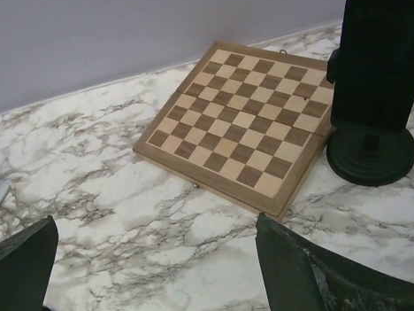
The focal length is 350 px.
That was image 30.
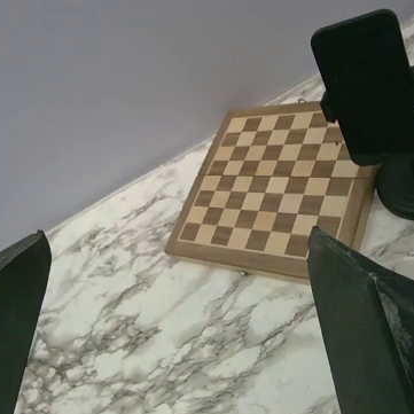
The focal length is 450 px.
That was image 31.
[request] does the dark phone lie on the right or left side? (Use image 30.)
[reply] Right
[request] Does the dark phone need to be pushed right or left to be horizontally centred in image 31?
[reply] Left
